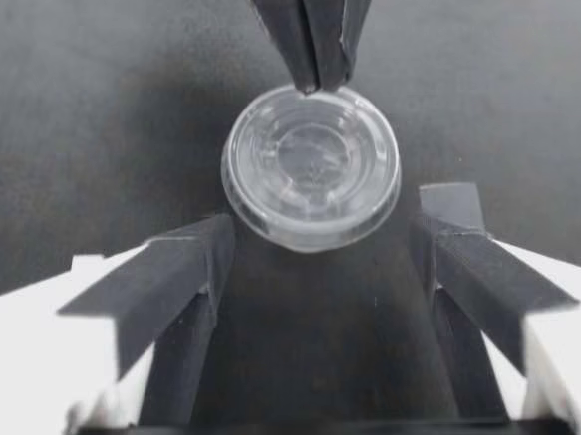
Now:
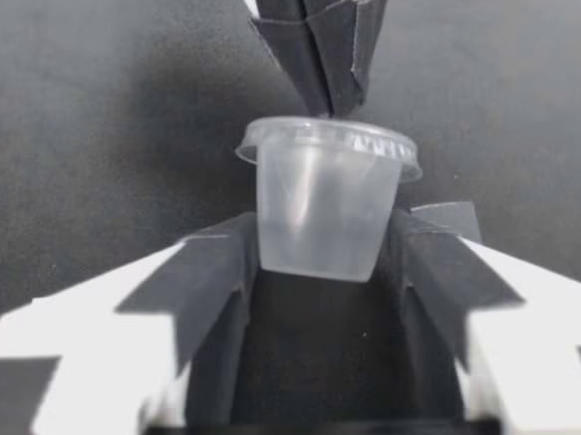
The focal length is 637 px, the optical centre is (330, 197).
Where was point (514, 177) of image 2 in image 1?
[517, 163]
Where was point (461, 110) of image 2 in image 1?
[466, 99]
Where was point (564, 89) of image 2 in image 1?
[565, 82]
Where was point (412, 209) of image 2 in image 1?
[417, 191]
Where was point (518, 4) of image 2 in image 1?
[521, 1]
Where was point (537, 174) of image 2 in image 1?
[539, 161]
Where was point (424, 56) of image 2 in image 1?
[430, 47]
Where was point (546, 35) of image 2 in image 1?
[548, 31]
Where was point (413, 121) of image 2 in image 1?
[419, 108]
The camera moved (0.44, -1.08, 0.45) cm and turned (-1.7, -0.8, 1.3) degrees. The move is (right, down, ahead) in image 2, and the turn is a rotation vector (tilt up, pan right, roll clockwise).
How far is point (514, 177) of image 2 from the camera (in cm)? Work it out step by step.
Match in image 1: (517, 163)
Lens distortion: small
With the camera's turn undone = (517, 163) rotated by (1.7, 0.8, -1.3) degrees = (526, 139)
Shift in y = 139 - 177 = -38 px
Pixels from centre = 139 - 197 = -58 px
Depth = (focal length × move down - pixels from centre × move ahead) / shift = (637 × (-1.08) - (-58) × 0.45) / (-38) = (-687.96 - (-26.1)) / (-38) = -661.86 / (-38) = 17.4 cm
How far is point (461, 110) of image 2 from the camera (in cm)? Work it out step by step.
Match in image 1: (466, 99)
Lens distortion: small
With the camera's turn undone = (466, 99) rotated by (1.7, 0.8, -1.3) degrees = (474, 76)
Shift in y = 76 - 110 = -34 px
Pixels from centre = 76 - 197 = -121 px
Depth = (focal length × move down - pixels from centre × move ahead) / shift = (637 × (-1.08) - (-121) × 0.45) / (-34) = (-687.96 - (-54.45)) / (-34) = -633.51 / (-34) = 18.6 cm
